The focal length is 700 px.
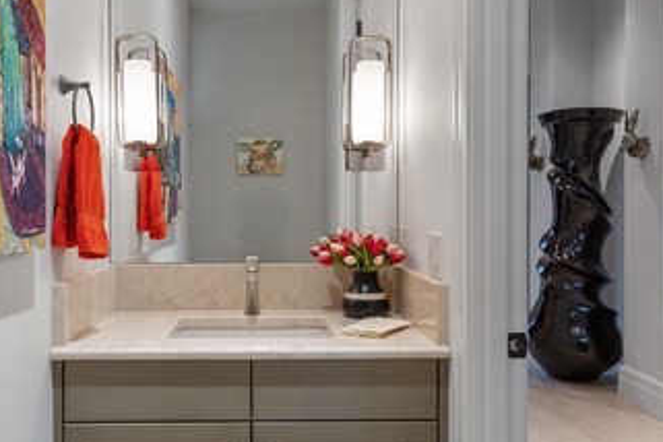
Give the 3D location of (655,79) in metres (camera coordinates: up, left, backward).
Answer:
(0.79, -1.78, -4.07)

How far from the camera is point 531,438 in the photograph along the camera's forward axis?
3.62 meters

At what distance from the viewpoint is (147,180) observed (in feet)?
7.73

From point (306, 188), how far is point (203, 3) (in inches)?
30.7

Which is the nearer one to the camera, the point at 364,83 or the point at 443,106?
the point at 443,106

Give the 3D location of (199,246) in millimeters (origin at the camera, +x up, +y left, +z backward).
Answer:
(-92, 477, -2452)

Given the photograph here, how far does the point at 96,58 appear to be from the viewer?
2097 mm

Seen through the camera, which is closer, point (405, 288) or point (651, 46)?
point (405, 288)

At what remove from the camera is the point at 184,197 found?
2.46 m

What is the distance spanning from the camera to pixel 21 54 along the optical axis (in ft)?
4.49

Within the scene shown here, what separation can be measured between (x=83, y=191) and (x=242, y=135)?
0.87 m

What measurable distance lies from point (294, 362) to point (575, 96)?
4.12 metres

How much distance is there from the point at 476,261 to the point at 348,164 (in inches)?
35.3

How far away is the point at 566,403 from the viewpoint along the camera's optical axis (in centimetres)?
425

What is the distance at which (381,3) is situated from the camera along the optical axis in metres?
2.44

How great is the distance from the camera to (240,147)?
248 centimetres

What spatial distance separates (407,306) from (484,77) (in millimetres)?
832

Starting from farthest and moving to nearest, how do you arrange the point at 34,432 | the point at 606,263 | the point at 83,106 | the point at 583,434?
1. the point at 606,263
2. the point at 583,434
3. the point at 83,106
4. the point at 34,432

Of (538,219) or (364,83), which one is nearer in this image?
(364,83)

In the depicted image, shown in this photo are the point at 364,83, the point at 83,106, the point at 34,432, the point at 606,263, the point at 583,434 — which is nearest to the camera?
the point at 34,432

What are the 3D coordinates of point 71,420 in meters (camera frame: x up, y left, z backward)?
(-0.51, 0.67, -1.73)

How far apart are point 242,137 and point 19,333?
120cm

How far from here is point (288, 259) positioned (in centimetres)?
248
